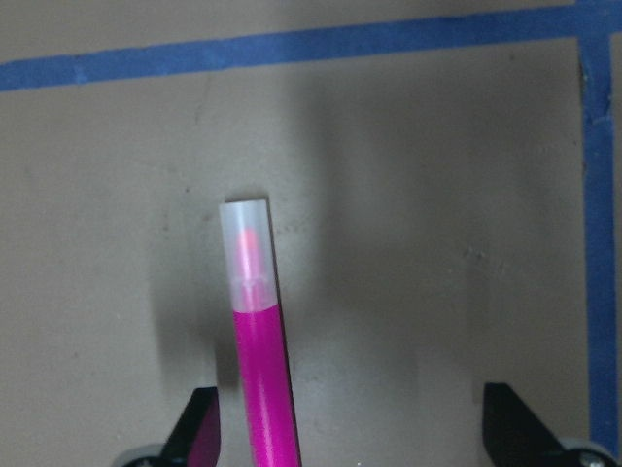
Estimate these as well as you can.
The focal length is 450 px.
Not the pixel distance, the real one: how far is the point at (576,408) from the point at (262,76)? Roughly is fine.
approximately 0.16 m
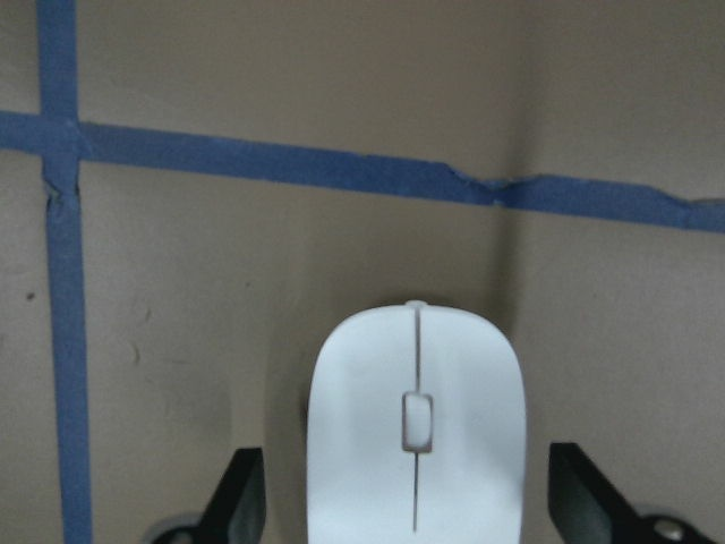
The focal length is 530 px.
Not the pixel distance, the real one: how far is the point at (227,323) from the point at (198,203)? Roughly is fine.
approximately 0.04 m
